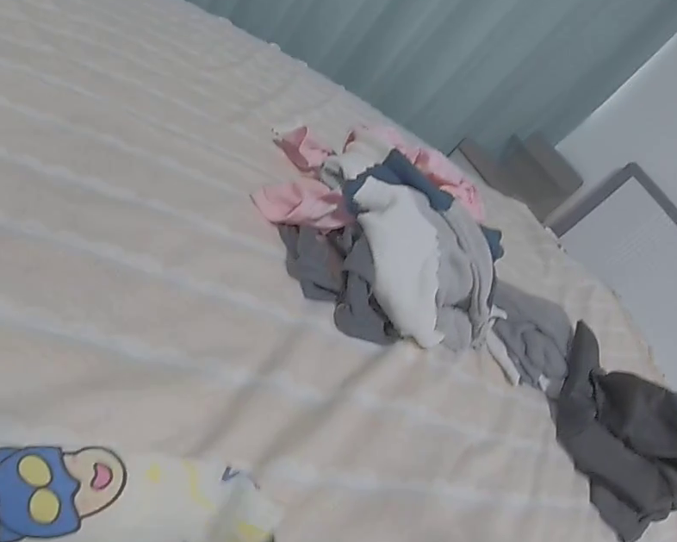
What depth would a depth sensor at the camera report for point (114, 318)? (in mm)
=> Around 261 mm.
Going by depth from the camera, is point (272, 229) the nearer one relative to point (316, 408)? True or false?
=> False.
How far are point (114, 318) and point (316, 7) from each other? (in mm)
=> Around 1249 mm.
